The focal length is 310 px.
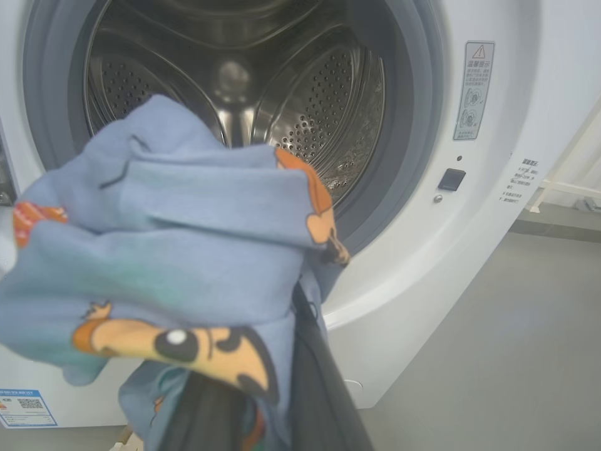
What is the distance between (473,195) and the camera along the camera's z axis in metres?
0.321

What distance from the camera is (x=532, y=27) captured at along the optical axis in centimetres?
22.8

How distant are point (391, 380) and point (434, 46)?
0.474 meters

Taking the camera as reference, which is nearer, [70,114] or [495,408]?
[70,114]

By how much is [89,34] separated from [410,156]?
0.261 meters

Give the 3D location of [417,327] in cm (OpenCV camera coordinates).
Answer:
(15.5, 13.6, 43.1)

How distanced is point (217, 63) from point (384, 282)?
1.375 feet

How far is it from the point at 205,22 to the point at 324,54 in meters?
0.197

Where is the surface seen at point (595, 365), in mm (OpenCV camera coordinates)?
(737, 351, 811)

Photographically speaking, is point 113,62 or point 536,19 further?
point 113,62

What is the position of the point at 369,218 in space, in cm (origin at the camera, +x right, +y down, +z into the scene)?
(6.8, -0.7, 31.9)

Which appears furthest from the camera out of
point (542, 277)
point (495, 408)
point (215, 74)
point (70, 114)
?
point (542, 277)

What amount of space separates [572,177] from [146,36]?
5.231 ft

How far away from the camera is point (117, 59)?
437mm

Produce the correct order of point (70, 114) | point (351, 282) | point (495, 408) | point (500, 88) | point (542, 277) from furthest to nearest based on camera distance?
point (542, 277), point (495, 408), point (351, 282), point (500, 88), point (70, 114)

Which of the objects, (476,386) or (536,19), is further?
(476,386)

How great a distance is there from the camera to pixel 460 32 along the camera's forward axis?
0.753 ft

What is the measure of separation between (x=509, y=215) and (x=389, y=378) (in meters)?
0.310

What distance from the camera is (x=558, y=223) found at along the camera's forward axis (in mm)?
1340

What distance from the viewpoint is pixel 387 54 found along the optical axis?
0.249 m

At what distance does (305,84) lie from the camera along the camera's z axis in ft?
1.755

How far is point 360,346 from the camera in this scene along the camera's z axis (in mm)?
428

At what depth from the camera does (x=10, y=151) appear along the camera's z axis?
19.5 cm
